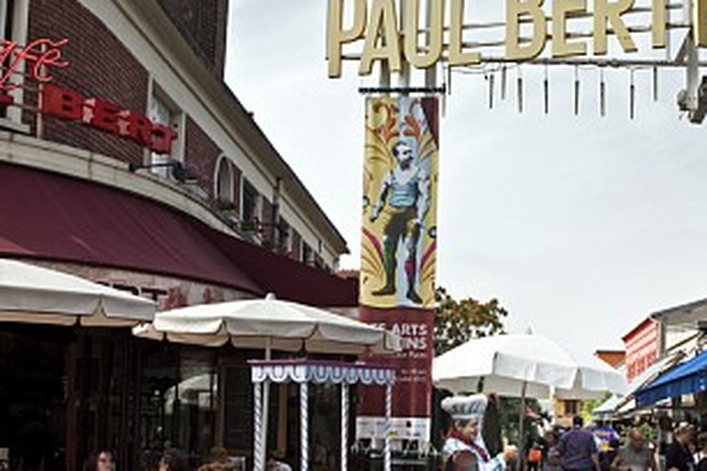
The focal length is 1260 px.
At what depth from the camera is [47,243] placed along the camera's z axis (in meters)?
12.0

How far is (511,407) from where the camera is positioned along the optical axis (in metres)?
36.6

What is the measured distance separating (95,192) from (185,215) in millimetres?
2310

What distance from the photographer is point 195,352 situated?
722 inches

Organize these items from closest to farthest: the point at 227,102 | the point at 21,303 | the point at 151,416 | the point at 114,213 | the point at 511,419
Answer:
the point at 21,303 < the point at 114,213 < the point at 151,416 < the point at 227,102 < the point at 511,419

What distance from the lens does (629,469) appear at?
50.7 feet

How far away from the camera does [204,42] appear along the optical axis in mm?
23612

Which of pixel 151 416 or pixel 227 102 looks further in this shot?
pixel 227 102

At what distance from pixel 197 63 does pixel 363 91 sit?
766cm

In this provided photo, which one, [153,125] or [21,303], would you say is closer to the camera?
[21,303]

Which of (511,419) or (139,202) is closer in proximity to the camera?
(139,202)

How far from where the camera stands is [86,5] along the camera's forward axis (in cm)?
1493

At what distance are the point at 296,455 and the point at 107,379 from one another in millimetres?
4475

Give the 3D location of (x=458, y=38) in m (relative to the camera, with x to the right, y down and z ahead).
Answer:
(0.97, -1.81, 11.61)

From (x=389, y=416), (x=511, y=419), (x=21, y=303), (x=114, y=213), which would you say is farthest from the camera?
(x=511, y=419)

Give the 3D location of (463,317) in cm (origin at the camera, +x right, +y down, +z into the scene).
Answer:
(418, 312, 4780)

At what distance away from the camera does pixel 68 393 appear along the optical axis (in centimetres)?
1514

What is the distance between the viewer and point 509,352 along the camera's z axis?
1316cm

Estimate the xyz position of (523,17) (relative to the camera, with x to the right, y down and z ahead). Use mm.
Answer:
(1549, -1990, 11498)

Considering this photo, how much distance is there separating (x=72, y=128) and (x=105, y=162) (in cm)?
51

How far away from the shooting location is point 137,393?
17107 mm

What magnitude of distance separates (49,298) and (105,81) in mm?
6551

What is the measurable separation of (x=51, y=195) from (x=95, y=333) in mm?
3170
